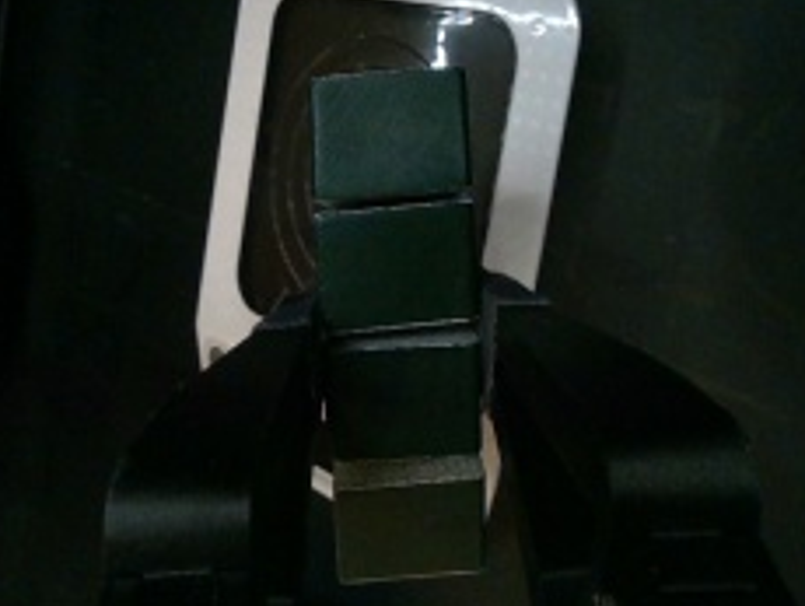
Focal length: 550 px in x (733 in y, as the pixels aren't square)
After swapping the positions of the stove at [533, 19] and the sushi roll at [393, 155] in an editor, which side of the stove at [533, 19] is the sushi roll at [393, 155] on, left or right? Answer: Right.
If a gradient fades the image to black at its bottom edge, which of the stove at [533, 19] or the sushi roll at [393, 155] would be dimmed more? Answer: The sushi roll.
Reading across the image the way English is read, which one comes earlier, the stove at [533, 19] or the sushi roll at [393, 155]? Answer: The sushi roll.
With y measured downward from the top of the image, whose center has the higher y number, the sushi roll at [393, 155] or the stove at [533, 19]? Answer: The sushi roll.
